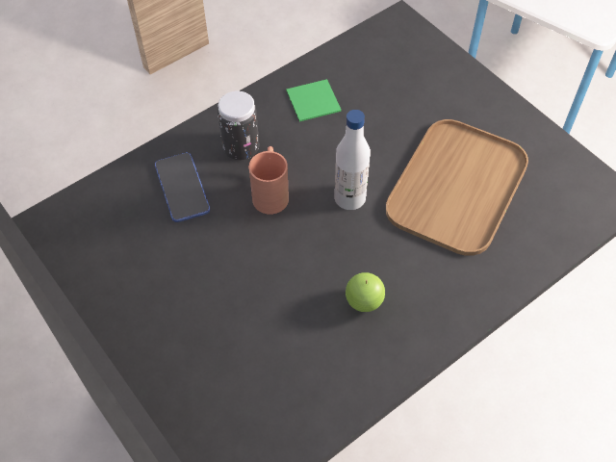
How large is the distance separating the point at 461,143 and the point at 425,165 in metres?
0.092

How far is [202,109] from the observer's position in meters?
2.813

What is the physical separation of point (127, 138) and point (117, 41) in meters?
0.471

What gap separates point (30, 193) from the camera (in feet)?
8.583

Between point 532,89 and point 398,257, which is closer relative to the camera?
point 398,257

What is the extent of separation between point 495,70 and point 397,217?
1.582 m

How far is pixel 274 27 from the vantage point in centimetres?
303.5

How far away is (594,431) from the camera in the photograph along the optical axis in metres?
2.176

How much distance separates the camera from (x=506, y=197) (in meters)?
1.537

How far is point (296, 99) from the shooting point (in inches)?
65.92

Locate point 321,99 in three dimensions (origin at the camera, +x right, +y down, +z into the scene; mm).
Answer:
(29, -272, 1674)

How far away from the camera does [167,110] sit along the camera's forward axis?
281.1 centimetres

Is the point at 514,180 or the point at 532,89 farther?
the point at 532,89

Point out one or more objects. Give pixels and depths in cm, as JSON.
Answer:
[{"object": "bottle", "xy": [352, 164], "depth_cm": 141.0}, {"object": "tray", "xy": [457, 187], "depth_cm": 155.1}]

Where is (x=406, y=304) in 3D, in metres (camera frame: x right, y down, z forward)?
(0.173, 0.129, 1.416)

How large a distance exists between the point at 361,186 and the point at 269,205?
0.574 ft

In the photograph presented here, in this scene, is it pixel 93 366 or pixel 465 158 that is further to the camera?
pixel 465 158

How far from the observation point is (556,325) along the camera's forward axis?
7.708 ft
